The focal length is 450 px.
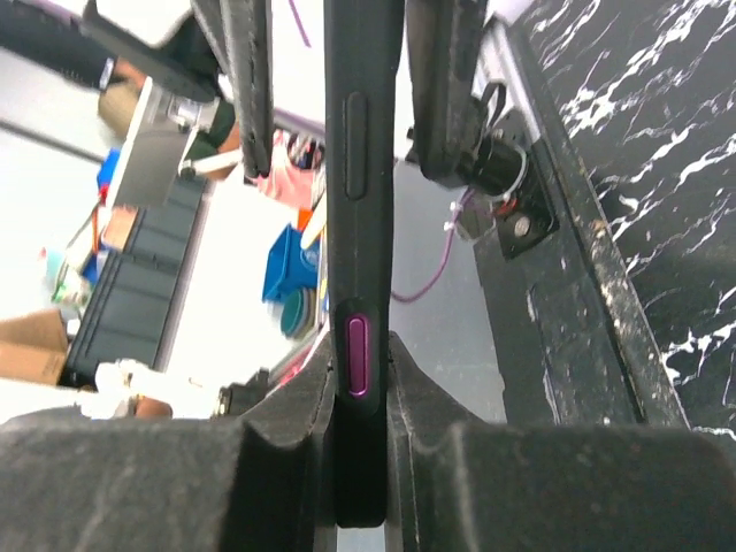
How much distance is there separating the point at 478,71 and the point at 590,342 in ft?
1.540

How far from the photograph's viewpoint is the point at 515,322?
0.454 m

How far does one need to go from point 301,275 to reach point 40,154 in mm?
1730

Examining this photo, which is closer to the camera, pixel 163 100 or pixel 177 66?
pixel 177 66

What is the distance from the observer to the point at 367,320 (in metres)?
0.088

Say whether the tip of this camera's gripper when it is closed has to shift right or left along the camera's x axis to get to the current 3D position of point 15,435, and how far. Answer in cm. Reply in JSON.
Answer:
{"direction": "left", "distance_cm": 2.5}

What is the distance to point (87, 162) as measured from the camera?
2723 mm

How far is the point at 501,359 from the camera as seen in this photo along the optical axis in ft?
1.492

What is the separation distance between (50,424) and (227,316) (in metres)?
2.519

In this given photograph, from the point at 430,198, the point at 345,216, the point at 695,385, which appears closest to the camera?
the point at 345,216

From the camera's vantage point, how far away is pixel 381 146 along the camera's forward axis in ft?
0.254

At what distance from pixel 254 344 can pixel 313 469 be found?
248.4cm

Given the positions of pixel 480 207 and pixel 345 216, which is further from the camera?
pixel 480 207

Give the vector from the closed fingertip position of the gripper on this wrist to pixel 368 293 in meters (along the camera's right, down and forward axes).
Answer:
(0.001, -0.017, -0.063)

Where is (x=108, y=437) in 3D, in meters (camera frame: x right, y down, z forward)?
(-0.019, 0.012, 0.033)

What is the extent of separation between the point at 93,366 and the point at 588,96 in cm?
215.4

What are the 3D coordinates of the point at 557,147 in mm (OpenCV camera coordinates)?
(202, -142, 479)

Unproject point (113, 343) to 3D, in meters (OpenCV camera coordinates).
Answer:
(-1.168, 0.286, 2.046)

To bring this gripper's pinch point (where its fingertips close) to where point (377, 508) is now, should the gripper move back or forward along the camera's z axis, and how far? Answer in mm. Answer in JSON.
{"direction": "back", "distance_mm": 46}

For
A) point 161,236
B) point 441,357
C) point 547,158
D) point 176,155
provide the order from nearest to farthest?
1. point 547,158
2. point 441,357
3. point 176,155
4. point 161,236

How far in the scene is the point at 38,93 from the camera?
2.728 metres

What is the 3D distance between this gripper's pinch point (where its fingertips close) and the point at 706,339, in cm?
27.4

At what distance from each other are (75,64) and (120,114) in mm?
2302

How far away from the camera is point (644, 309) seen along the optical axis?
342mm

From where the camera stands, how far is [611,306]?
372 mm

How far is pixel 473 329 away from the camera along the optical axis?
0.507 metres

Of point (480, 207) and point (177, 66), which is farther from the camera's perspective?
point (480, 207)
